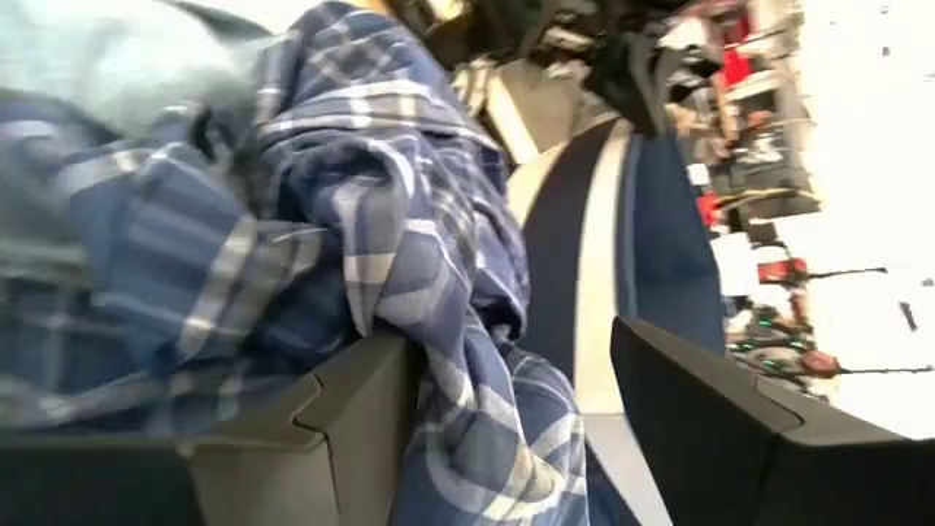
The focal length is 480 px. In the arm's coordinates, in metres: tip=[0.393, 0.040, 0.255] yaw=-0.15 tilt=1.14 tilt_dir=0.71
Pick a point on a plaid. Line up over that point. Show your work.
Plaid: pixel (437, 292)
Spot straight below the gripper: (385, 363)
Offset right in the image ~ -0.028 m (measured in the arm's xy plane; from this camera angle, the point appears right of the landing spot)
Offset up in the image ~ 0.005 m
Image right, in the arm's axes = (cos(yaw), sin(yaw)) = (cos(-0.15), sin(-0.15)) = (0.989, -0.149)
Image up, in the arm's axes = (-sin(yaw), cos(yaw)) = (0.149, 0.989)
Move = offset right * image right + offset up * image up = -0.028 * (0.989, -0.149) + 0.005 * (0.149, 0.989) = (-0.027, 0.009) m
Target = tip + move = (0.393, 0.040) + (-0.027, 0.009) = (0.366, 0.049) m
Length of the move = sqrt((-0.027)**2 + 0.009**2) = 0.028 m
Lined up already (within 0.02 m)? 0.028 >= 0.02, so no
